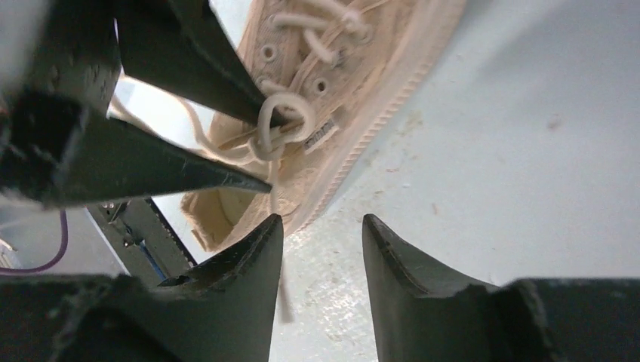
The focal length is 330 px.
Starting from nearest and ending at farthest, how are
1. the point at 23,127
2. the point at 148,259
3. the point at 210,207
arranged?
the point at 23,127
the point at 210,207
the point at 148,259

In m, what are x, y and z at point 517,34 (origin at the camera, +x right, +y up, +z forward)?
(0.097, 0.074, 0.161)

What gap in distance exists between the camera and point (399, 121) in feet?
0.660

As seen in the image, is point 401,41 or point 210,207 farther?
point 210,207

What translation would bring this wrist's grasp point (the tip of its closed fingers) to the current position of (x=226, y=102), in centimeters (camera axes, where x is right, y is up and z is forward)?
(-4.6, 5.6, 0.6)

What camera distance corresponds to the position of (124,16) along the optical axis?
0.349ft

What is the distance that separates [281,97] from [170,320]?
12.3 centimetres

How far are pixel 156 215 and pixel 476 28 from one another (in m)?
0.341

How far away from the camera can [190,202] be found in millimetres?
189

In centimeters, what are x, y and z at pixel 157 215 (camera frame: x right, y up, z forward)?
(-18.1, -3.7, 35.4)

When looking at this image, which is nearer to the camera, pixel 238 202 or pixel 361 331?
pixel 238 202

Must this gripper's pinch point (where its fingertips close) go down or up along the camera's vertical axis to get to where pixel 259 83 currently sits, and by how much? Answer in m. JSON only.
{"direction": "up", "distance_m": 0.068}

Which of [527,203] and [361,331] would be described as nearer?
[527,203]

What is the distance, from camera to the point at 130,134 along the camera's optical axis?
0.081 meters

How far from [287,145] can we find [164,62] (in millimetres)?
70

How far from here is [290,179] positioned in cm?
18.2

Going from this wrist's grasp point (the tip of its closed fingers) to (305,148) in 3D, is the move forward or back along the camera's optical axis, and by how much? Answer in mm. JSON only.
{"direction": "forward", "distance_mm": 27}

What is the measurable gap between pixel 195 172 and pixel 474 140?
0.149m

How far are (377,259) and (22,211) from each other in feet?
2.257

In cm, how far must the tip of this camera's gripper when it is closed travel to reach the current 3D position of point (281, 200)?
4.2

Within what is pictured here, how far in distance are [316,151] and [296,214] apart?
3.9 cm

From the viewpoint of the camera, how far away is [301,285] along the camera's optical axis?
0.917 feet

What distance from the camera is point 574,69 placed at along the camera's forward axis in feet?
0.504

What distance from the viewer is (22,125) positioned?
5.8 cm

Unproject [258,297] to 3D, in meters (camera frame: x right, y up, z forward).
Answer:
(-0.020, -0.036, 0.101)

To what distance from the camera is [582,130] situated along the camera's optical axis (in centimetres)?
15.9

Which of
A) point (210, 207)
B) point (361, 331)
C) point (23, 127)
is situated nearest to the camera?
point (23, 127)
